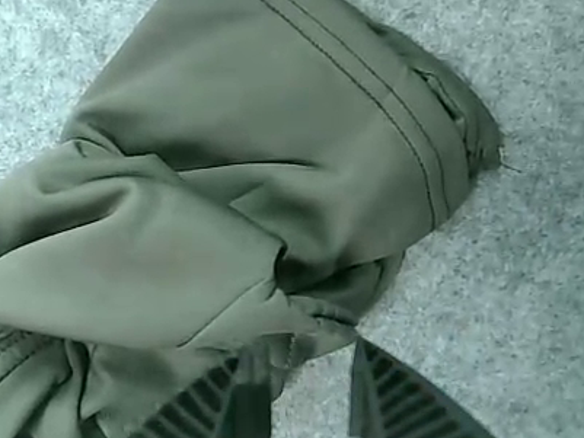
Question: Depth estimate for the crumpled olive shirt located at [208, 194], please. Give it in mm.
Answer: ~217 millimetres

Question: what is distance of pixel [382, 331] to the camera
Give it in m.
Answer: ~0.232 metres

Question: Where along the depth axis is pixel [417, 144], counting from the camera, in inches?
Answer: ~8.5 inches

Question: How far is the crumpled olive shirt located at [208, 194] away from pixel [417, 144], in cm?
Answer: ~7.0 centimetres

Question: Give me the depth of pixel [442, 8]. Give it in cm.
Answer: ~23.3 centimetres

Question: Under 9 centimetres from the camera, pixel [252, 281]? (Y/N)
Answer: N

